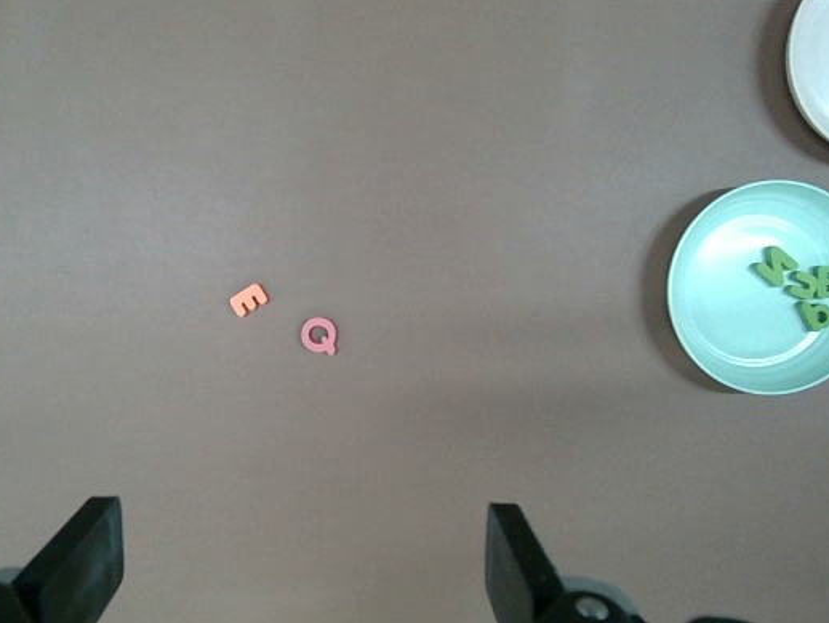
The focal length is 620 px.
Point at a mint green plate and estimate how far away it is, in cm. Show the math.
Location: (740, 327)
Endpoints: (759, 183), (759, 393)
Apparent size = 393 - 183 = 210 px
Real size ≈ 19.5 cm
Depth = focal length × real size / apparent size = 620 × 19.5 / 210 = 57.6 cm
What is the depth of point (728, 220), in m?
0.582
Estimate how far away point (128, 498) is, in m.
0.599
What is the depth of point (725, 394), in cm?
59.7
